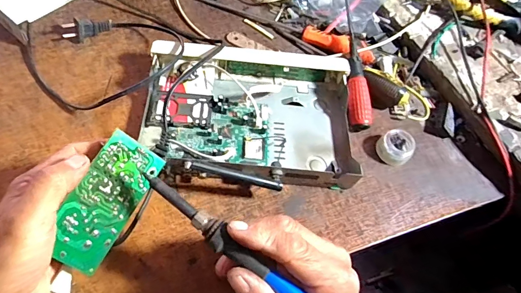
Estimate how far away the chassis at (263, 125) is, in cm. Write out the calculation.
Opposite edges: (140, 141), (358, 163)
Real span ~ 23.3 cm
Apparent span = sqrt((358 - 140)**2 + (163 - 141)**2) = 219 px
Focal length ~ 370 px
Distance from the camera = focal length * real span / apparent span = 370 * 23.3 / 219 = 39.4 cm
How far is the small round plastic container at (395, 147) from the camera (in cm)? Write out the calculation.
Opposite edges: (375, 147), (415, 147)
Real span ~ 4.3 cm
Apparent span = 415 - 375 = 40 px
Distance from the camera = focal length * real span / apparent span = 370 * 4.3 / 40 = 39.8 cm
